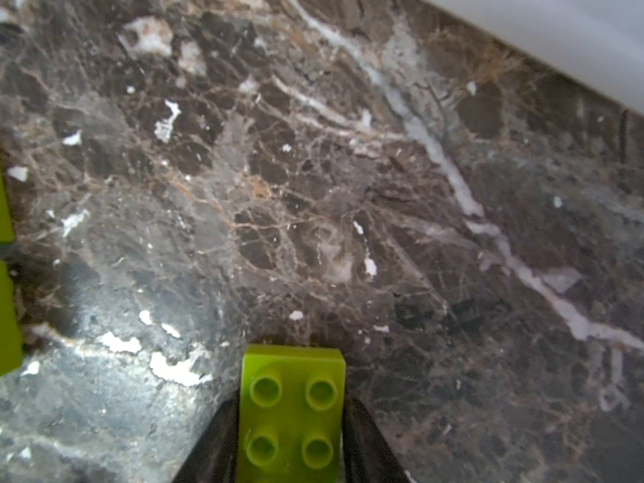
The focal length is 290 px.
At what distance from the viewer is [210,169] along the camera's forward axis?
0.093 m

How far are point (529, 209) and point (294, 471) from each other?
0.359 ft

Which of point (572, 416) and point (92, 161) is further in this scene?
point (572, 416)

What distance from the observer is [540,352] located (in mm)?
109

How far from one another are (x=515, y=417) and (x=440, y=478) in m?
0.032

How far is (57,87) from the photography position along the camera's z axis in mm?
86

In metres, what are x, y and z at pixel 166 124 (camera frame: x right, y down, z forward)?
(-0.051, -0.036, 0.090)

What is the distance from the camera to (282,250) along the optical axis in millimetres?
96

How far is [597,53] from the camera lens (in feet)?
0.244

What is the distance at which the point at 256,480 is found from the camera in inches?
3.18

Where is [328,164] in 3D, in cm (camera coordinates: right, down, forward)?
(0.2, -2.4, 9.8)

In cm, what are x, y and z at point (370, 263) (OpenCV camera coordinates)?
(1.5, 0.7, 10.0)

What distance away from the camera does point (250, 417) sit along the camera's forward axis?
0.083 m

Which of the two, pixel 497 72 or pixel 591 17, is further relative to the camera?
pixel 497 72

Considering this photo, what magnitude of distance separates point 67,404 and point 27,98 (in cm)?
9.5

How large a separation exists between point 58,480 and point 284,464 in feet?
0.258

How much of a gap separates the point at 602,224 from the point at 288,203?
107mm

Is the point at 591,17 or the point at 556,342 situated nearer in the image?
the point at 591,17

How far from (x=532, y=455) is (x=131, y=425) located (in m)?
0.138

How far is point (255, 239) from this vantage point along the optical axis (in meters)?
0.095

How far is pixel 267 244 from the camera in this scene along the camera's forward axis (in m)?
0.095
